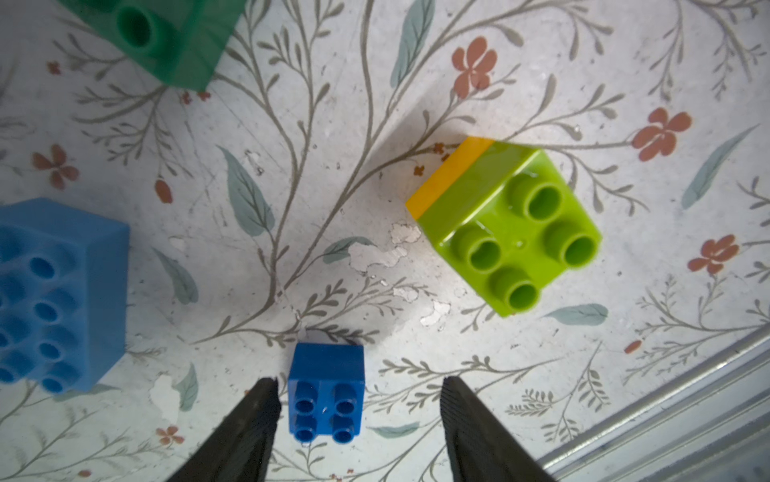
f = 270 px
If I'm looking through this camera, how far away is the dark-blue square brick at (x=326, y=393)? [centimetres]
It's roughly 10.7 cm from the lens.
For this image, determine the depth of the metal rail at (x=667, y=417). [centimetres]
Close to 13.9 cm.
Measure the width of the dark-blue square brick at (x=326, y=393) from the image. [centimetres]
3.0 cm wide.
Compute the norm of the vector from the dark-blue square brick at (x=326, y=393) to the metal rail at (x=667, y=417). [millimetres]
Close to 178 mm.
